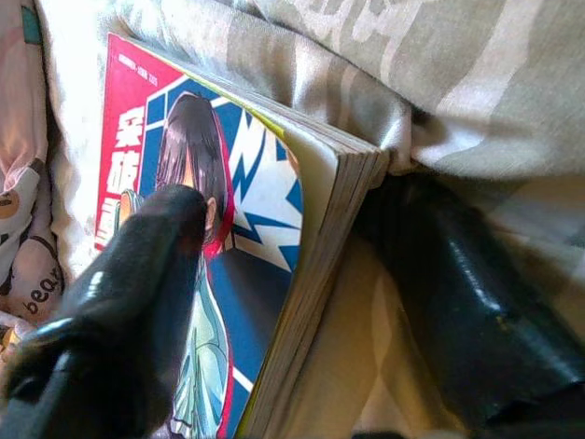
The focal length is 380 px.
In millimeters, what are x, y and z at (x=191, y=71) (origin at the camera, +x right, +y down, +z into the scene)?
(-32, -47, 118)

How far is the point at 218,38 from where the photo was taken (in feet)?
0.41

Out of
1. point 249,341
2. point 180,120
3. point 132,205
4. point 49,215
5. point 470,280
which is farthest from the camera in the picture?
point 49,215

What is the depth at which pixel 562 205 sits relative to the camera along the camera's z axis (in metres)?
0.07

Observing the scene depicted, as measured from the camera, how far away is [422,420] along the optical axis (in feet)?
0.27

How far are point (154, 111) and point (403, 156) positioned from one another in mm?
101

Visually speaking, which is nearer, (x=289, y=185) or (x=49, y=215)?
(x=289, y=185)

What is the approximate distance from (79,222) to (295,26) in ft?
0.88

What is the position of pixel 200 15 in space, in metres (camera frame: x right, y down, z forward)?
(-0.033, -0.072, 0.130)

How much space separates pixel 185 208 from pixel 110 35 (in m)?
0.13

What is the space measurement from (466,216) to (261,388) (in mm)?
61

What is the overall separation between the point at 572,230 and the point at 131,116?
6.20 inches

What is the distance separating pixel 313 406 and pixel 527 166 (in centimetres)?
7.7

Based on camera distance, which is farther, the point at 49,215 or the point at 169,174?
the point at 49,215

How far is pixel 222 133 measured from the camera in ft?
0.33

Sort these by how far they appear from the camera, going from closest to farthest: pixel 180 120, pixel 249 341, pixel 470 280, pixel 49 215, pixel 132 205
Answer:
pixel 470 280 < pixel 249 341 < pixel 180 120 < pixel 132 205 < pixel 49 215

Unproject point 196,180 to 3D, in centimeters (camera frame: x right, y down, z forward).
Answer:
(-3.0, -1.2, 11.5)

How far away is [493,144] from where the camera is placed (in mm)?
65

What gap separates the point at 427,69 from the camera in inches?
2.59

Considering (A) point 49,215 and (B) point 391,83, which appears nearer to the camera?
(B) point 391,83

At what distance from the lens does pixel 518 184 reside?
0.07m

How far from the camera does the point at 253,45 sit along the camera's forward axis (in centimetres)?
11.2

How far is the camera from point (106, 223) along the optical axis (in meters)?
0.19
